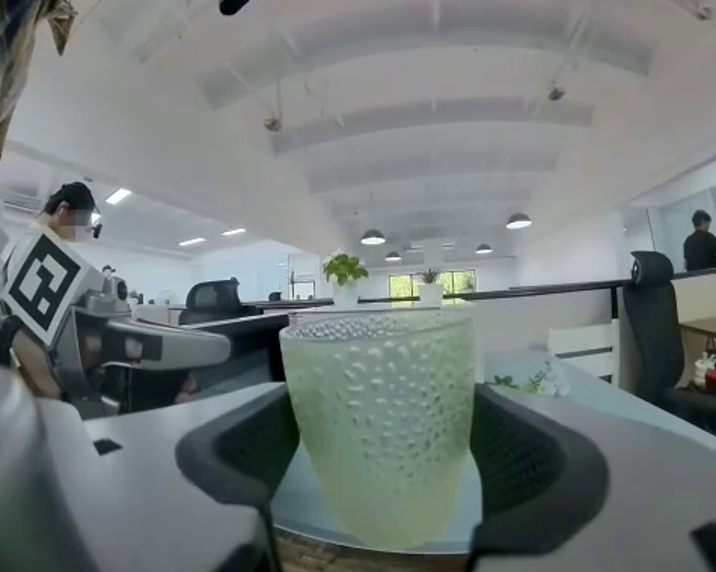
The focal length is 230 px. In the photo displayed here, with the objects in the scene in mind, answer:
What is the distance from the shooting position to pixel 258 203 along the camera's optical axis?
368.5 cm

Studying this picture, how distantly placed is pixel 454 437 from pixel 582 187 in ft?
16.00

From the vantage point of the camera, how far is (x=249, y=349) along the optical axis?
1.331 feet

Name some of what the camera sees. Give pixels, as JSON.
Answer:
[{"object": "black office chair", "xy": [659, 333]}]

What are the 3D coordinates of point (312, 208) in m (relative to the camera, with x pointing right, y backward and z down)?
(-1.079, -5.152, -1.803)

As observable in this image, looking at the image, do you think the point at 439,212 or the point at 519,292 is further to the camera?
the point at 439,212

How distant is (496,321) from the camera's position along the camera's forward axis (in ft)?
2.87

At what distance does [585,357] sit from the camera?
682 millimetres

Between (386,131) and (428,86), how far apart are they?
1.02m

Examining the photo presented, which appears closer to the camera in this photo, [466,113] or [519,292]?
[519,292]

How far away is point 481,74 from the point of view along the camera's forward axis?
6.273 feet

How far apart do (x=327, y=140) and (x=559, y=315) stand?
395.3 centimetres

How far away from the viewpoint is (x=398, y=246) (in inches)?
257.39

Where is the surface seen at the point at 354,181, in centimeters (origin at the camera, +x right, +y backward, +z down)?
(-9.3, -445.0, -216.4)

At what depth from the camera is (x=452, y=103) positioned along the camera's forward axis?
250.0 centimetres

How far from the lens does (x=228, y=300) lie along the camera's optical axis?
3.810ft

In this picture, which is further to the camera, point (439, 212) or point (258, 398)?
point (439, 212)

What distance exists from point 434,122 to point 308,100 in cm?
189.4
